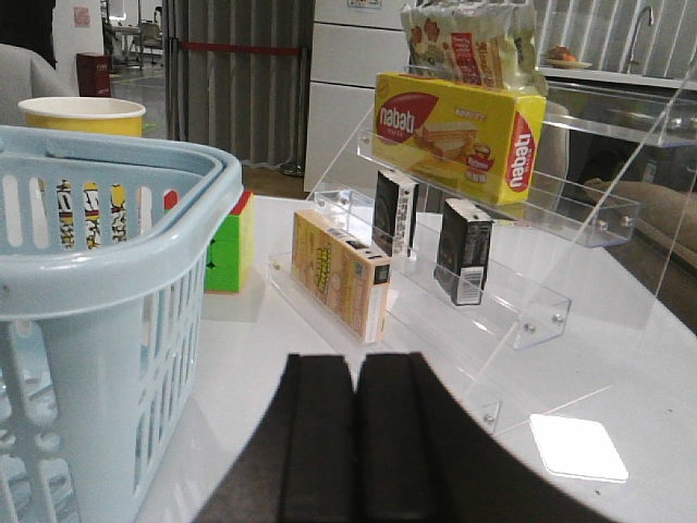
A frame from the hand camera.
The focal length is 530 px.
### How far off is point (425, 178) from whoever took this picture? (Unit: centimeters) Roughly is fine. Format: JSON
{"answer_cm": 53}

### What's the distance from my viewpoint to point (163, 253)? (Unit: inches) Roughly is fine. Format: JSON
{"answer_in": 9}

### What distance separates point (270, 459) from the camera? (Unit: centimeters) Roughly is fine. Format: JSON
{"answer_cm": 8}

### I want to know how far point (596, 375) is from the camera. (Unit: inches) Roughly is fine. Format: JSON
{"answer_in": 20}

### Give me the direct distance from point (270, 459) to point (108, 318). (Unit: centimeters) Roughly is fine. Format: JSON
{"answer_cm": 16}

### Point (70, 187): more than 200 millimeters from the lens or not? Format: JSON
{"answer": true}

